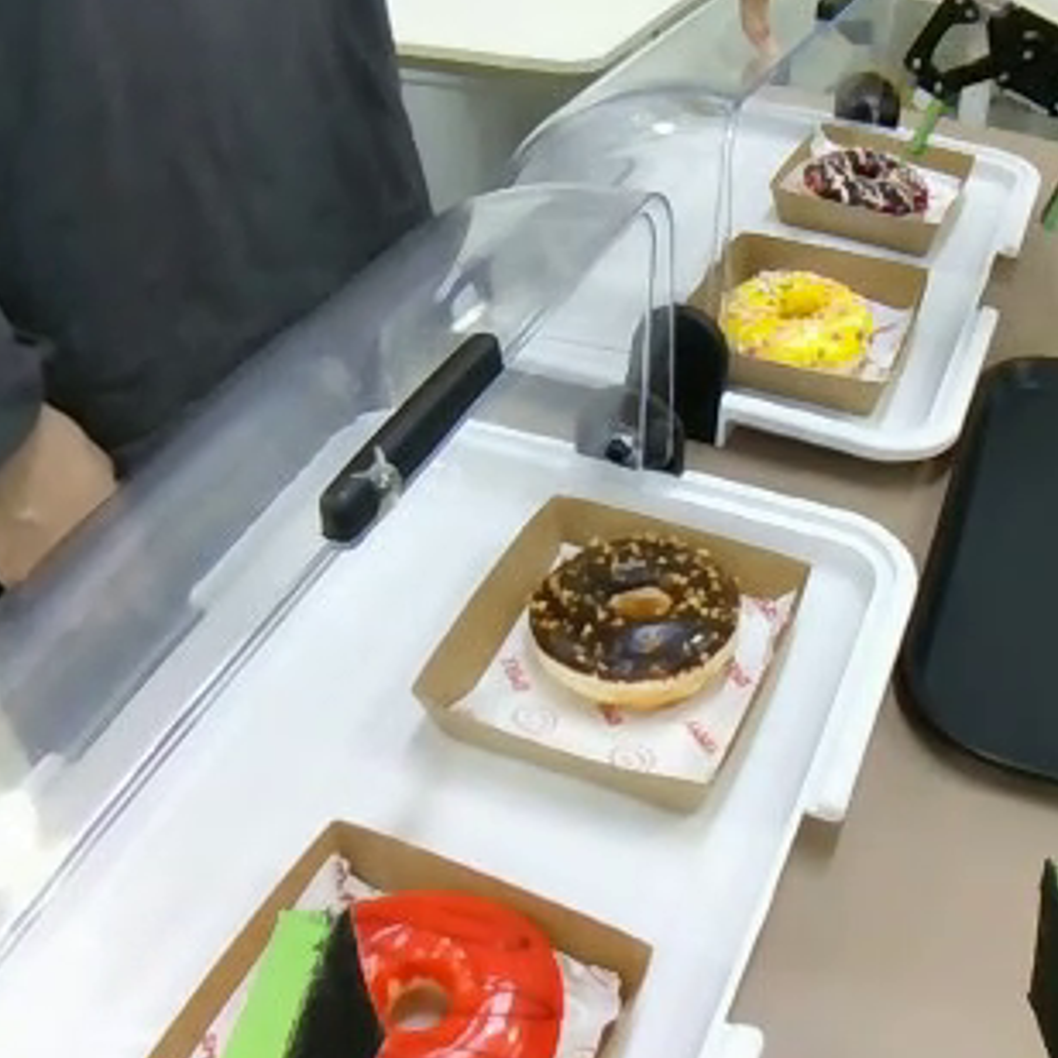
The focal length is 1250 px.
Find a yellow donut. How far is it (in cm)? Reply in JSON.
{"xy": [812, 321], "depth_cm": 73.1}
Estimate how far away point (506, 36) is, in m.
1.212
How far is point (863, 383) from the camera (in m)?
0.695
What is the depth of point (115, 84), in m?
0.554
